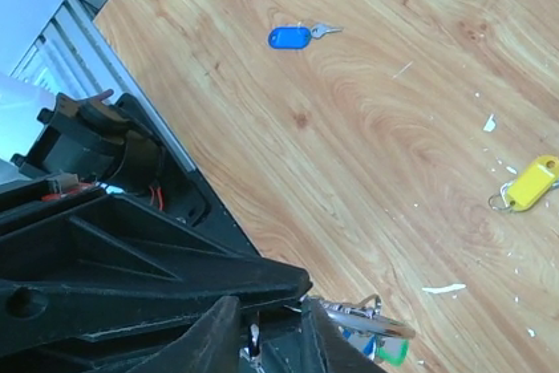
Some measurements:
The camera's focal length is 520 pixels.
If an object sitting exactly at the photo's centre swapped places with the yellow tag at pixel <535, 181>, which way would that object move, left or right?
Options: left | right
right
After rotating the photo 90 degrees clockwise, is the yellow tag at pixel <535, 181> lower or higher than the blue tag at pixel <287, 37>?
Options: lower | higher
lower
